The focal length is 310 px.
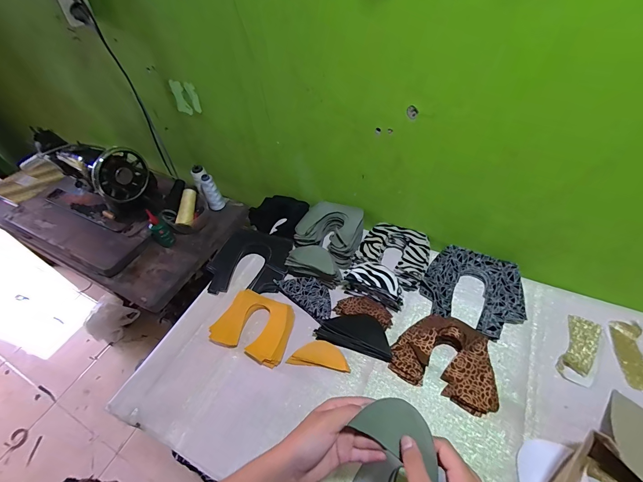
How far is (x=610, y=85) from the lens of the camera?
419mm

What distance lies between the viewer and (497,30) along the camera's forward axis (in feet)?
1.397

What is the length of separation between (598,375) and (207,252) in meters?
0.890

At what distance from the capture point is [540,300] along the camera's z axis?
661 mm

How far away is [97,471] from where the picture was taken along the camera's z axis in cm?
119.0

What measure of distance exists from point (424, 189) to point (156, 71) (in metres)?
0.742

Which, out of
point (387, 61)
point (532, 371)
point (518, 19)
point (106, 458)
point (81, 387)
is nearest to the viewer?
point (518, 19)

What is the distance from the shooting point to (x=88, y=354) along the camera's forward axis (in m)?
1.504

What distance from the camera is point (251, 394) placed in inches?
23.30

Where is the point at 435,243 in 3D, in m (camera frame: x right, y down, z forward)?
(0.282, 0.006, 0.768)

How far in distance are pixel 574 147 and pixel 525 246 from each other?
22.0 cm

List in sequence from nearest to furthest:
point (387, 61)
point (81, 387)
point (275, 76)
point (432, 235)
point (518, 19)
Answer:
point (518, 19) → point (387, 61) → point (275, 76) → point (432, 235) → point (81, 387)

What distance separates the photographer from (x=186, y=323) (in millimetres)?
688

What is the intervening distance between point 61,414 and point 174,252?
1.138 m

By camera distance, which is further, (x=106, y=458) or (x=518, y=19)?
(x=106, y=458)

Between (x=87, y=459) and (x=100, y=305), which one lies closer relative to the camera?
(x=87, y=459)

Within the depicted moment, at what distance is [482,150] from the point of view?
0.556 metres

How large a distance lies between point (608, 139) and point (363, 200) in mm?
457

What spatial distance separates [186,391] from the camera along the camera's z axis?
0.609 metres

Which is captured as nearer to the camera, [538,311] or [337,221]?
[538,311]

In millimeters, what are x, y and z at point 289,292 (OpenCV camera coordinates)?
(-72, 116, 698)

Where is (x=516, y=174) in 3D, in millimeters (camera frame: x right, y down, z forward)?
(352, -121, 558)

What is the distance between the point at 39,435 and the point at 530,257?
75.28 inches
